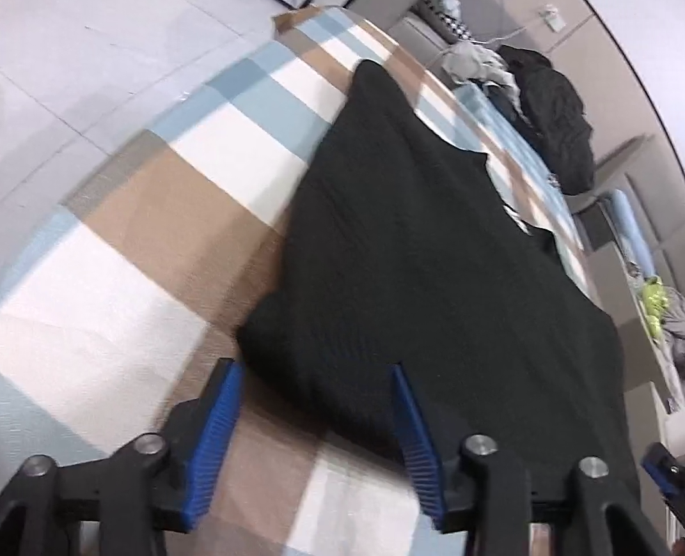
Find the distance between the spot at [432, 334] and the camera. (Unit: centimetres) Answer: 22.8 cm
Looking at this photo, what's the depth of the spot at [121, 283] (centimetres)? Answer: 14.8 cm
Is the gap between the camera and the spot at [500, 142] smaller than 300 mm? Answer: No
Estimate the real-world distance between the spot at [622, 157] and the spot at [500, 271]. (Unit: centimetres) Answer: 304.1 cm
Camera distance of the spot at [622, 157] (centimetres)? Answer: 238.6 cm
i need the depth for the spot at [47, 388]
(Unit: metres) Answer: 0.109 m
